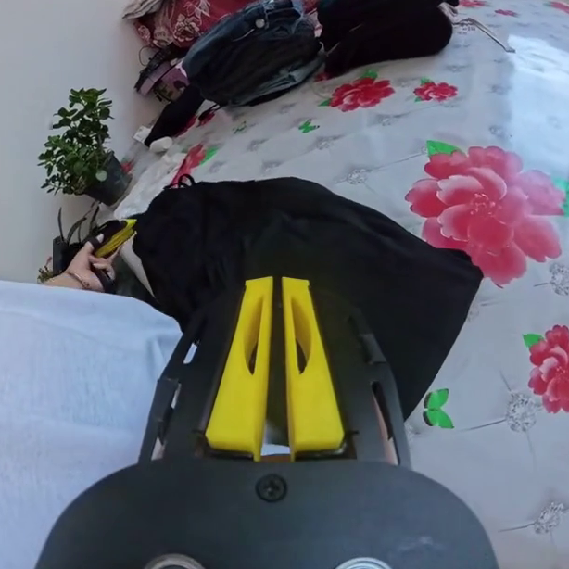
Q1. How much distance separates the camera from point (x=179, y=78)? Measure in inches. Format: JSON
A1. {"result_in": 40.3}

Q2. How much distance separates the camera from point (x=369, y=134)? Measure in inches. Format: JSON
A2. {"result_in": 16.9}

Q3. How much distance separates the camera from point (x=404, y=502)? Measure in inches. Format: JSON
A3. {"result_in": 1.6}

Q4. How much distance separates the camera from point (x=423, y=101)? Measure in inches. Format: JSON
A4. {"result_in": 15.7}

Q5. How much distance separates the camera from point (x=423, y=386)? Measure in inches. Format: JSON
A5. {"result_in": 9.2}

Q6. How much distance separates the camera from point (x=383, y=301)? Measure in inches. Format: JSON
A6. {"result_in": 10.8}

